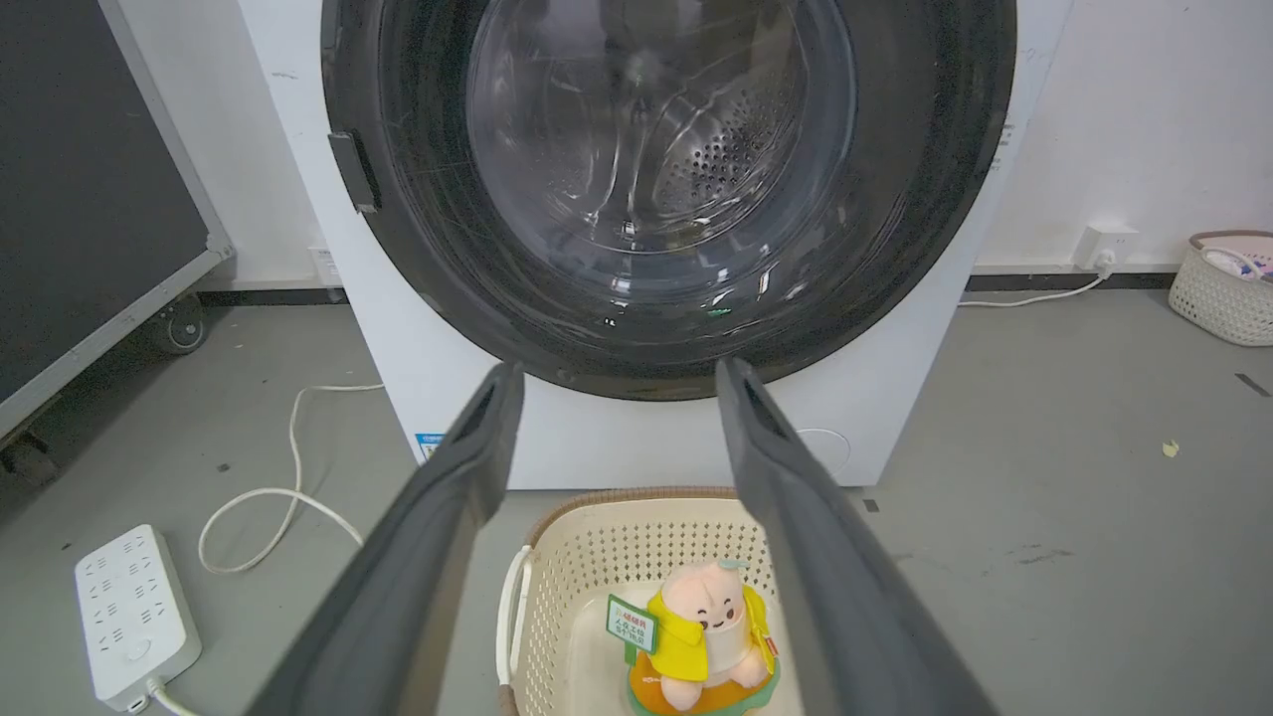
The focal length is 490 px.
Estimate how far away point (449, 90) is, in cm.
37.1
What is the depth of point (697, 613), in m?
0.413
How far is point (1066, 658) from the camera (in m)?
0.493
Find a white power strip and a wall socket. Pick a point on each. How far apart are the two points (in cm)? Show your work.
White power strip: at (134, 613), depth ≈ 53.8 cm
Wall socket: at (1107, 237), depth ≈ 96.2 cm
Gap in the image plane ≈ 167.2 cm
Depth gap = 96.2 − 53.8 = 42.4 cm
Straight-line distance = √(gap in the image plane² + depth gap²) = √(167.2² + 42.4²) = 172.5 cm
